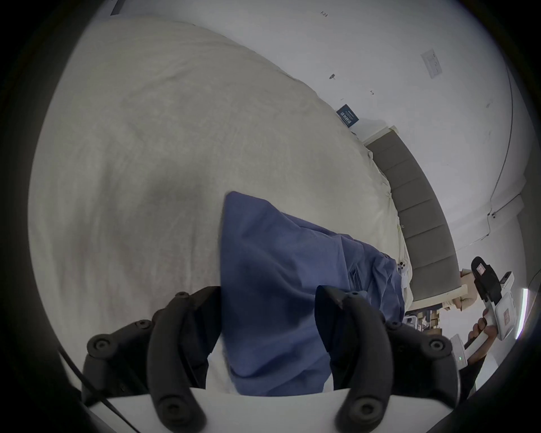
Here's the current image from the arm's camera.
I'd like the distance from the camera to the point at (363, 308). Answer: Close to 0.065 metres.
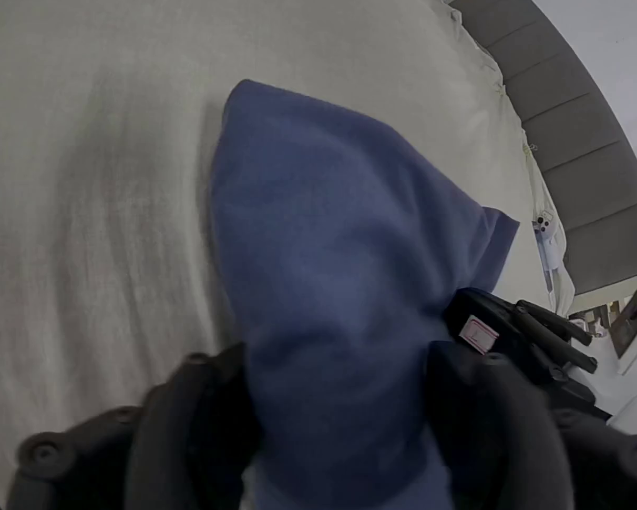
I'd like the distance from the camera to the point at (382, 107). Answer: Close to 0.223 metres.
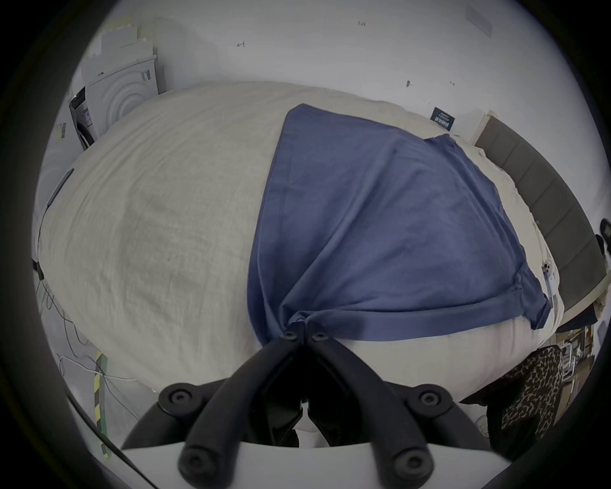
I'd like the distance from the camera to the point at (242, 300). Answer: Close to 0.130 metres.
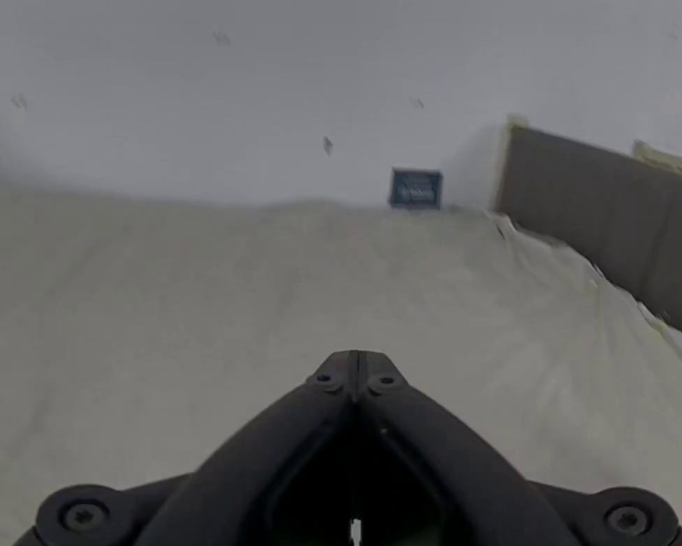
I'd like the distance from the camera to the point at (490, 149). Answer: Close to 1.267 metres.
